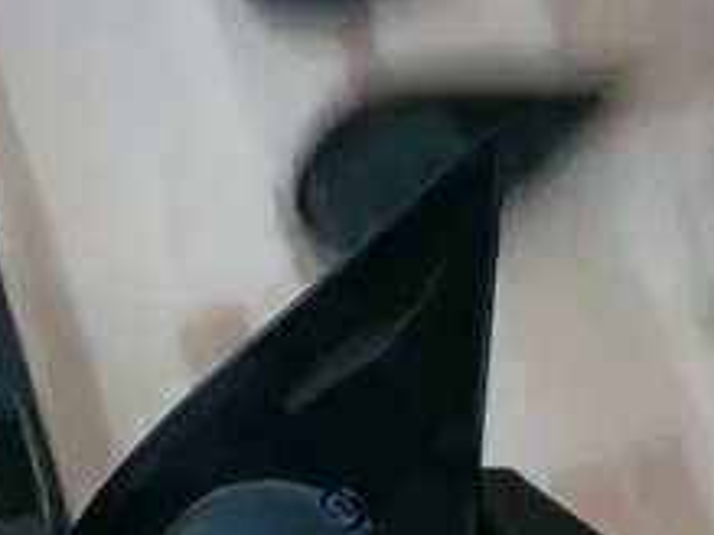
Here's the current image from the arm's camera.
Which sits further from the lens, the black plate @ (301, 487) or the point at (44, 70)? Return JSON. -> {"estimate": "point at (44, 70)"}
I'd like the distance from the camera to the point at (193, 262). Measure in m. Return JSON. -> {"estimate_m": 0.312}
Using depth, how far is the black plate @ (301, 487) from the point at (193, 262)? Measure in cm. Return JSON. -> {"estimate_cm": 20.7}
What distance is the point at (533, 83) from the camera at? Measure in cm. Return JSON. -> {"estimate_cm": 27.2}
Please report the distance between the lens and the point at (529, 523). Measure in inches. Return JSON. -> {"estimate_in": 3.5}
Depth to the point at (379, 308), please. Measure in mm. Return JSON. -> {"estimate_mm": 109}
